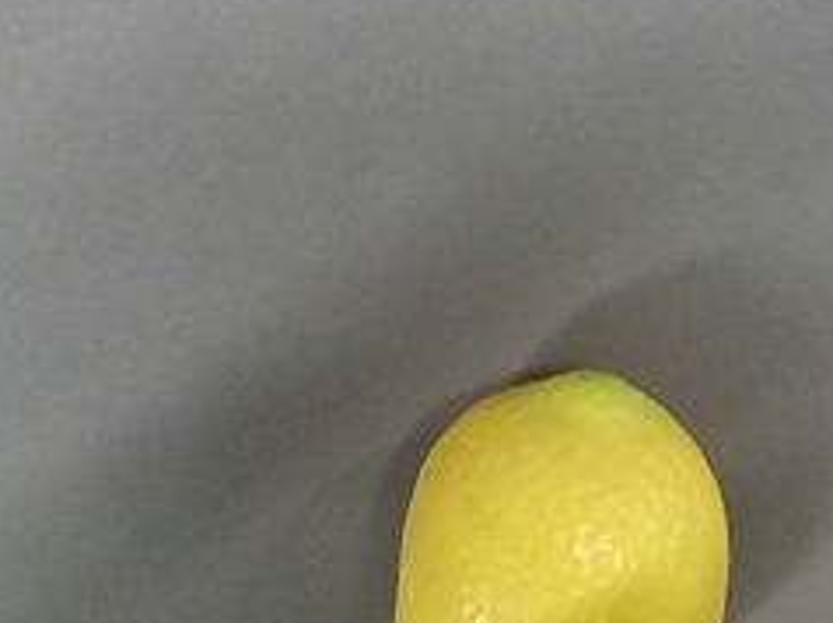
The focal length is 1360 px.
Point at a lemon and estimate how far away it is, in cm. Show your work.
Position in the image: (565, 558)
Opposite edges: (400, 586), (726, 586)
Size in the image = 726 - 400 = 326 px
Real size ~ 6.0 cm
Distance from the camera = focal length * real size / size in the image = 1360 * 6.0 / 326 = 25.0 cm
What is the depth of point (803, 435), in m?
0.295
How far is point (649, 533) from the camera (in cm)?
24.2
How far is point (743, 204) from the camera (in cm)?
28.4
